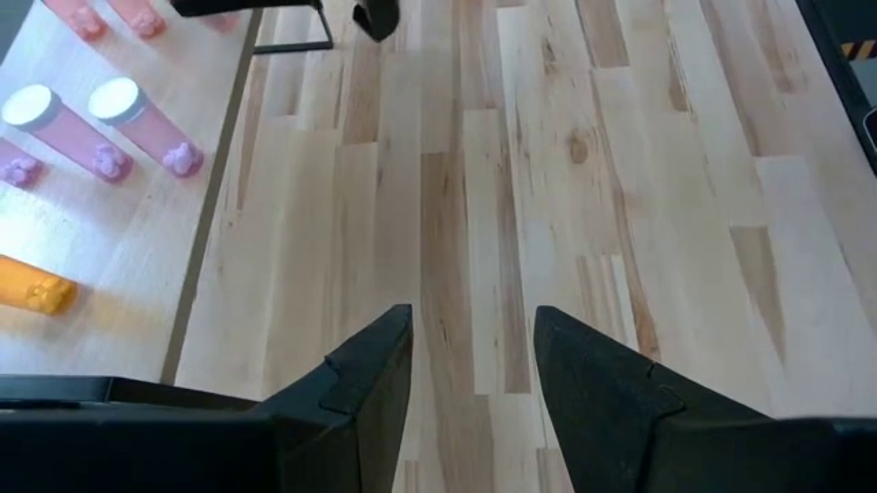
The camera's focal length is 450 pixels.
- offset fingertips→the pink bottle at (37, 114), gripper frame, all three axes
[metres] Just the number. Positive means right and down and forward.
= (-0.218, -0.044, +0.139)
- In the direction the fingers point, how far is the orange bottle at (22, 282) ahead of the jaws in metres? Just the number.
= 0.136
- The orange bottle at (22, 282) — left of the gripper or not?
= Yes
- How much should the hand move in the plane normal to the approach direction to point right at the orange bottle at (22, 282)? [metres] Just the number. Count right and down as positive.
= (-0.255, +0.050)
